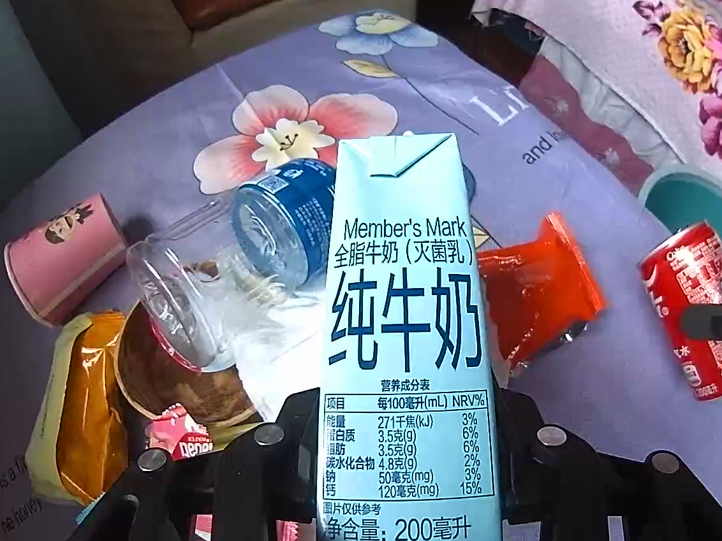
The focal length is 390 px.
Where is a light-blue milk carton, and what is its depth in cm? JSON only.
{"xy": [409, 457], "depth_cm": 7.3}
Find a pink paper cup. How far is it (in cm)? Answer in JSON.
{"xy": [68, 255], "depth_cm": 17.9}
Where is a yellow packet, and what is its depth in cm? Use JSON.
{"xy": [86, 382], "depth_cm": 17.0}
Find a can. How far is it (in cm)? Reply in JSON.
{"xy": [689, 269], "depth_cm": 16.5}
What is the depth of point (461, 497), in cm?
7.0
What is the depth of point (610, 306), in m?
0.23
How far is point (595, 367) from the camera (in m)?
0.21
